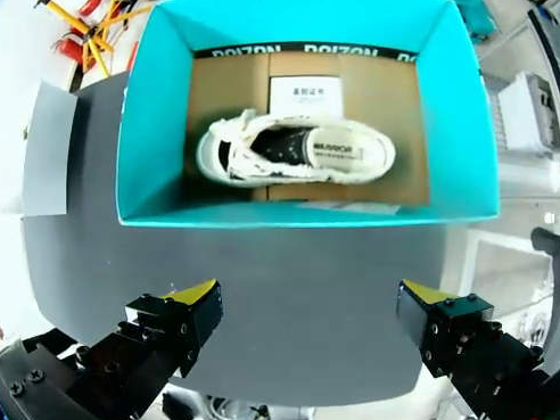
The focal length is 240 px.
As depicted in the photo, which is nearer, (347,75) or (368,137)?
(368,137)

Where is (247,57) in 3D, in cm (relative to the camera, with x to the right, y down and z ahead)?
(-6.2, -25.1, 34.1)

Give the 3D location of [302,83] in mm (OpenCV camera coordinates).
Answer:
(30, -195, 335)

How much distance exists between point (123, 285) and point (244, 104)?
41.2 centimetres

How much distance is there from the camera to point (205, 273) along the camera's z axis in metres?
0.37

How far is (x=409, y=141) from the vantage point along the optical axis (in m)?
0.32

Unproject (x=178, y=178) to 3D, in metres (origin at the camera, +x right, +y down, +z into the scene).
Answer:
(-0.157, -0.047, 0.344)

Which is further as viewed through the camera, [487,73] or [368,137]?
[487,73]

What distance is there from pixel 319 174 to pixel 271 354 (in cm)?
31.9

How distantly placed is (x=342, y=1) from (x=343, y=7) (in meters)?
0.01

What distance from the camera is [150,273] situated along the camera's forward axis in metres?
0.39

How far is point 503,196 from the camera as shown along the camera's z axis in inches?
16.48

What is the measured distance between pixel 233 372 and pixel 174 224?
0.34 metres

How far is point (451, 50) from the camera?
0.20 metres

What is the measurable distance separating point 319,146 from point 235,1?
233 millimetres

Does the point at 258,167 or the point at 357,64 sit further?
the point at 357,64

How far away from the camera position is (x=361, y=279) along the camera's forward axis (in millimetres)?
342

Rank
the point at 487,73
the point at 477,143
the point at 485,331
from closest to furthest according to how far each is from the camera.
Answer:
1. the point at 485,331
2. the point at 477,143
3. the point at 487,73

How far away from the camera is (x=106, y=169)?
1.279 ft

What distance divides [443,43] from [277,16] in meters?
0.23

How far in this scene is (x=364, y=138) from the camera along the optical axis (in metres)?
0.29

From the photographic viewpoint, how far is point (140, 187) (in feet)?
0.83

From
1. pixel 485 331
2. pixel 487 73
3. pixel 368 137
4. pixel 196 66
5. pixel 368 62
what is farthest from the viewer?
pixel 487 73
